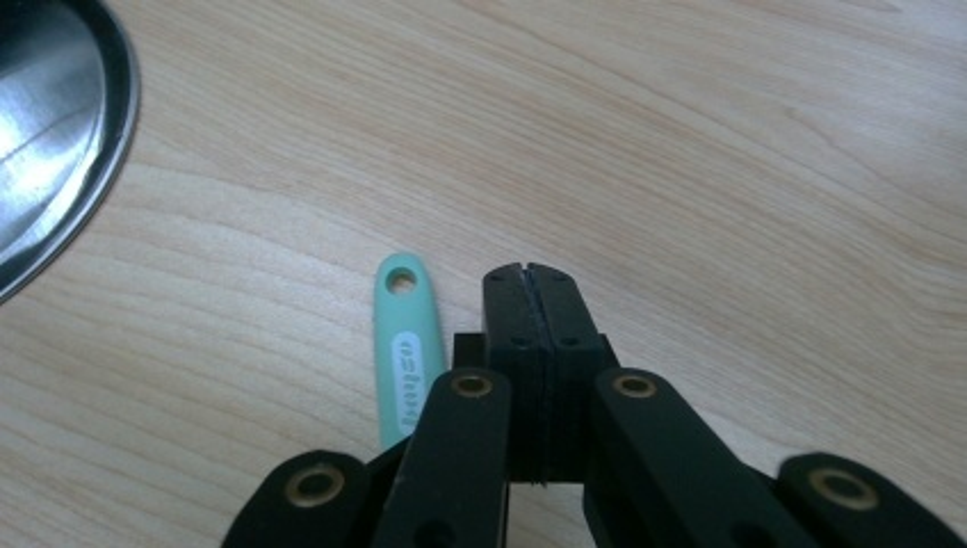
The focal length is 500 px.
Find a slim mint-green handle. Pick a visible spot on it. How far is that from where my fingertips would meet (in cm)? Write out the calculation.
Where the fingertips would meet: at (521, 302), depth ≈ 11.2 cm
Slim mint-green handle: at (411, 368), depth ≈ 12.1 cm
Forward = object depth - fingertip depth = 12.1 - 11.2 = 0.9 cm
Right of the fingertips ≈ -2.6 cm
Down from the fingertips ≈ 1.7 cm
Distance = sqrt(forward^2 + right^2 + down^2) = sqrt(0.9^2 + (-2.6)^2 + 1.7^2) = 3.2 cm
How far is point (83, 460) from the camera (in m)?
0.119
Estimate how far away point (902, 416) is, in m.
0.124
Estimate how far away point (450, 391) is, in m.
0.069
